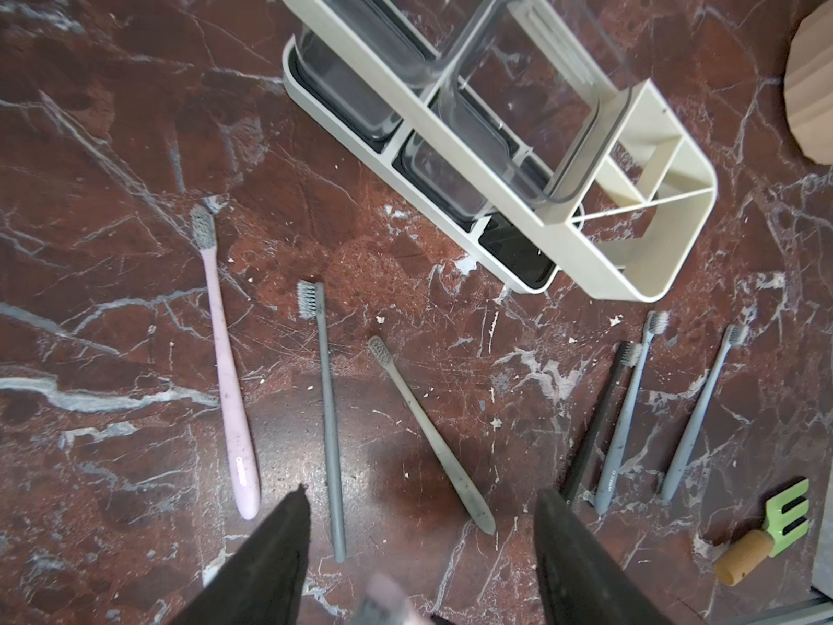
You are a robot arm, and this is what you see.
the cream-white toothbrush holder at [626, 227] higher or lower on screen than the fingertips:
higher
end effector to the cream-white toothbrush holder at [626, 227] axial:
25 cm
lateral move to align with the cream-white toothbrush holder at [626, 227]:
right: 19 cm
